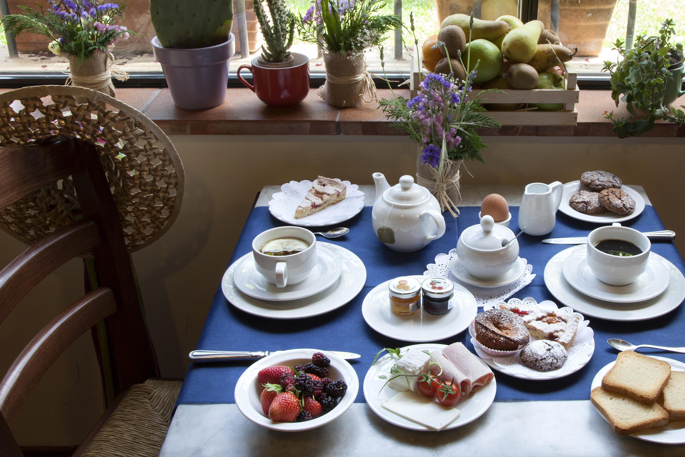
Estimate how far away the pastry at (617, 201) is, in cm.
163.6
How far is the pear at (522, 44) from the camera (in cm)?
175.4
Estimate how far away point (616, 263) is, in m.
1.346
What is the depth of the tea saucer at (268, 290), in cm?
135.6
